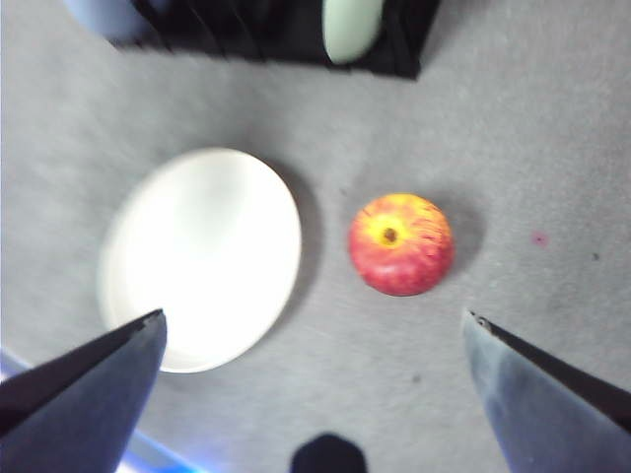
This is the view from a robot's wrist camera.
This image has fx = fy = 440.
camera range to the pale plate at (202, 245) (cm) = 42
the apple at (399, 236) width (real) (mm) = 68
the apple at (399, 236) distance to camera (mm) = 293
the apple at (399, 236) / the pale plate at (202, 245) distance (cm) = 21
